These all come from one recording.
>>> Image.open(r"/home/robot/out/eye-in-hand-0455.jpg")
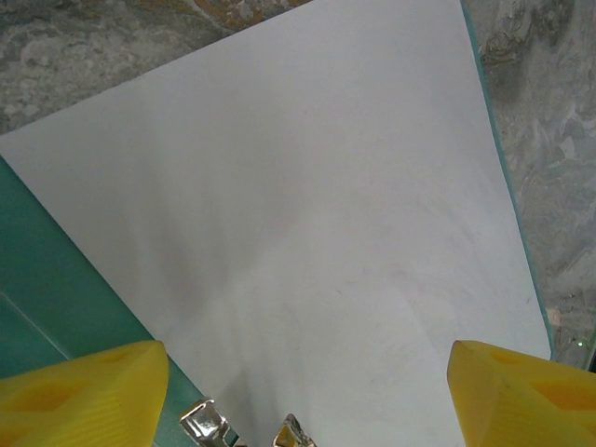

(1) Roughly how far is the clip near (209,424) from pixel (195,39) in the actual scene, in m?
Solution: Approximately 0.115 m
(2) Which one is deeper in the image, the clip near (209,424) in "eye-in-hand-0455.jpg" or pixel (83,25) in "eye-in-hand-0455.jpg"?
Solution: The clip near (209,424) in "eye-in-hand-0455.jpg"
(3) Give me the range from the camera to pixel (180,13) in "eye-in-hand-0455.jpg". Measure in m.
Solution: Approximately 0.103 m
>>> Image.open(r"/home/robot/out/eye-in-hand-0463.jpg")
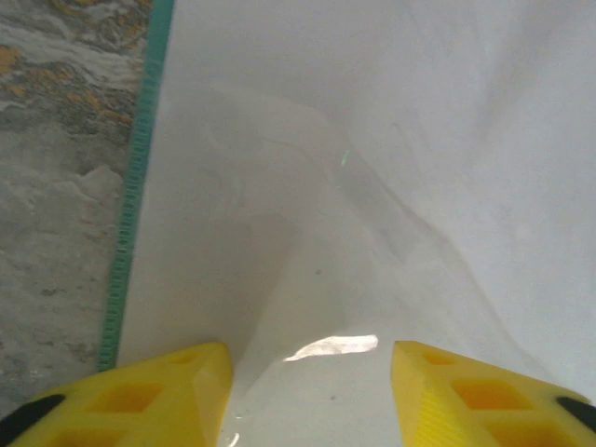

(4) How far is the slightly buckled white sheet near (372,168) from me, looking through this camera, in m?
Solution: Approximately 0.096 m
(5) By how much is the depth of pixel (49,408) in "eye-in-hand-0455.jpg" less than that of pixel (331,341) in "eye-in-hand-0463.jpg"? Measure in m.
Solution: 0.038 m
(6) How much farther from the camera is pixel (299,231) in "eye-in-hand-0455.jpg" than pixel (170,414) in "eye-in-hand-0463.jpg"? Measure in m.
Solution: 0.070 m
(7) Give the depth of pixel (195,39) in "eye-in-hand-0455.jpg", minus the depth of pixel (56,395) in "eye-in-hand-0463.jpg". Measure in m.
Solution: 0.042 m
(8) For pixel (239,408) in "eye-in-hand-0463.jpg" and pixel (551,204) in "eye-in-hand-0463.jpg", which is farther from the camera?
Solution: Pixel (551,204) in "eye-in-hand-0463.jpg"
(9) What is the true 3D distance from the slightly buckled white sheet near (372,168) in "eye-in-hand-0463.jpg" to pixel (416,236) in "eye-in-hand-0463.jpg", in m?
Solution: Approximately 0.025 m
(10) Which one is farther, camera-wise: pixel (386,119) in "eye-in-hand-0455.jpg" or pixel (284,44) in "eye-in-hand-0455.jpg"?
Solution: Pixel (386,119) in "eye-in-hand-0455.jpg"
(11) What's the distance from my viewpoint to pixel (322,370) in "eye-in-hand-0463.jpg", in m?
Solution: Approximately 0.102 m
